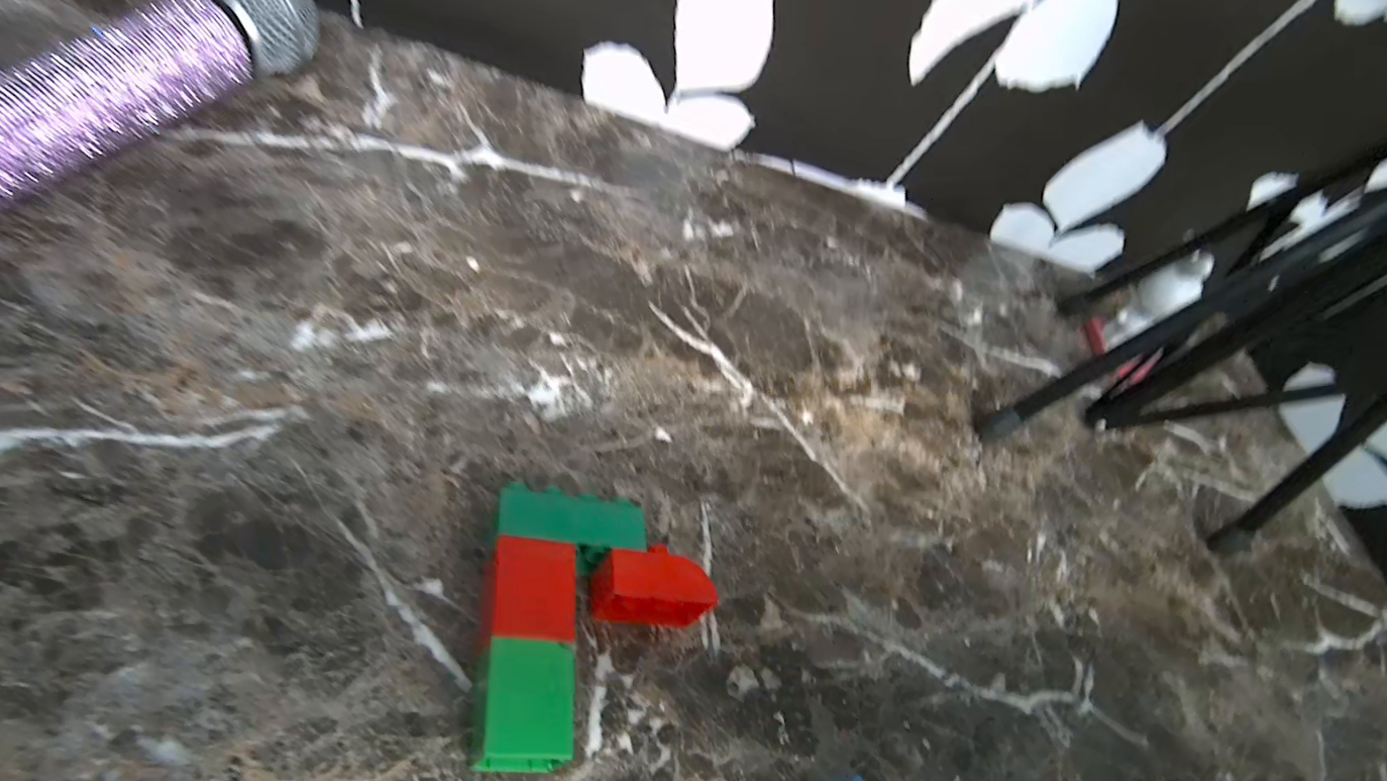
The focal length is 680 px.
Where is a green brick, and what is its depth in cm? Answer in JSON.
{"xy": [526, 684], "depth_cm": 24.4}
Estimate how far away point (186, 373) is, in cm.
28.8
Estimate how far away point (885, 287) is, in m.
0.506
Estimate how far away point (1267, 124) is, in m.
0.544
